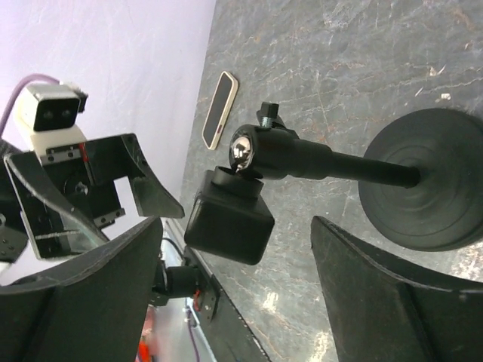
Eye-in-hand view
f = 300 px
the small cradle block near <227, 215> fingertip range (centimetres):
2.4
